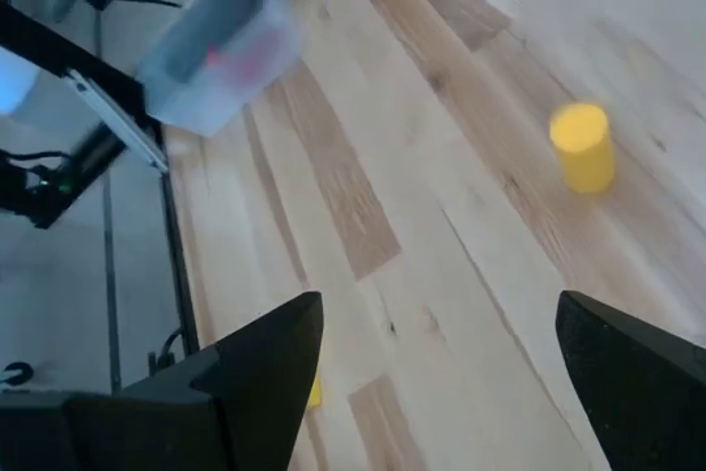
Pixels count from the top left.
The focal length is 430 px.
Q: Can you estimate how wide the cylinder at pixel [582, 145] actually is? Tell me briefly.
A: About 31 millimetres, judging by the image.
Q: Looking at this photo, what's the depth of the cylinder at pixel [582, 145]? Tell me briefly.
A: The depth is 224 millimetres.
